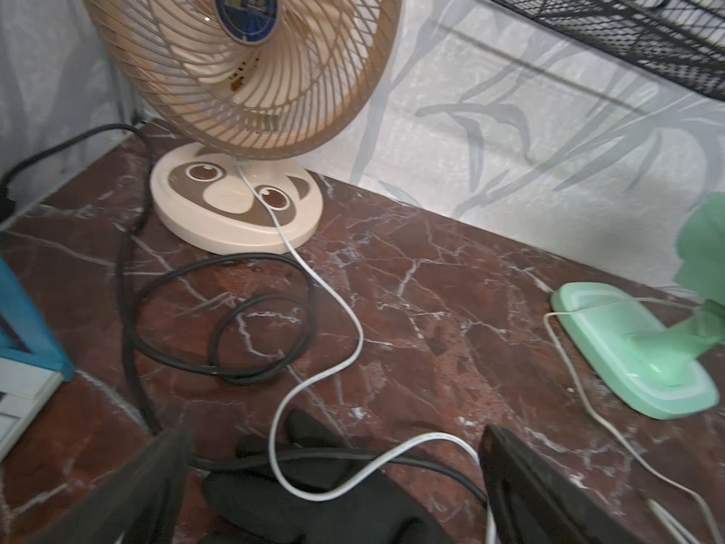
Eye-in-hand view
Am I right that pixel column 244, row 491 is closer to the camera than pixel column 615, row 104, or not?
yes
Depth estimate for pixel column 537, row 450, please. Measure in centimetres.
Around 32.2 centimeters.
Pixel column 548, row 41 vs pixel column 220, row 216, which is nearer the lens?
Pixel column 220, row 216 is in front.
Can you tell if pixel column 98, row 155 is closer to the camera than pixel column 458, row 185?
yes
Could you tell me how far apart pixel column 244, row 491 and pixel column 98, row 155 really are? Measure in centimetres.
Just about 41.9 centimeters.
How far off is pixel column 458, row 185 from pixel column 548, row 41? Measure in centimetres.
roughly 21.0 centimeters
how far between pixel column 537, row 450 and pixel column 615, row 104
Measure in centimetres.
About 46.7 centimeters, straight-line.
